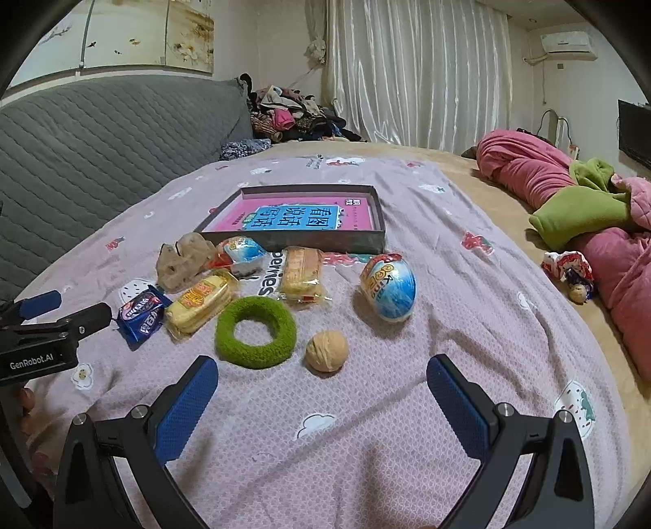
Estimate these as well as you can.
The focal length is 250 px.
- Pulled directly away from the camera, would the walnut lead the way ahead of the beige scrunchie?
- No.
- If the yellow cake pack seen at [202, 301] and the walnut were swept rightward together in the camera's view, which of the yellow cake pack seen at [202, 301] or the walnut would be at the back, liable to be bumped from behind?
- The yellow cake pack.
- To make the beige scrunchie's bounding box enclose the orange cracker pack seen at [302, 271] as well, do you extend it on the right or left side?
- Right.
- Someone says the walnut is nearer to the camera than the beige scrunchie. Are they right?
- Yes.
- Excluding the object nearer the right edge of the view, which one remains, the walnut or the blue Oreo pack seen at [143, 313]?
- The blue Oreo pack.
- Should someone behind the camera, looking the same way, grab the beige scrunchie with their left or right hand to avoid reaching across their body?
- Left.
